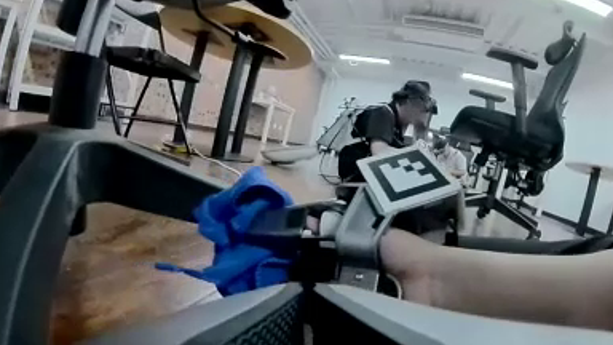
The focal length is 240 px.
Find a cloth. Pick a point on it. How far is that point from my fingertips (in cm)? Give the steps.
Where the fingertips would meet: at (320, 275), depth ≈ 11.0 cm
Cloth: at (237, 241), depth ≈ 21.0 cm
Forward = object depth - fingertip depth = 21.0 - 11.0 = 10.0 cm
Right of the fingertips ≈ -6.9 cm
Down from the fingertips ≈ 1.7 cm
Distance = √(forward² + right² + down²) = √(10.0² + (-6.9)² + 1.7²) = 12.3 cm
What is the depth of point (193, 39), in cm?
144.1
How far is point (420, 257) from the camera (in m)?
0.155
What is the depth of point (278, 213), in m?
0.214
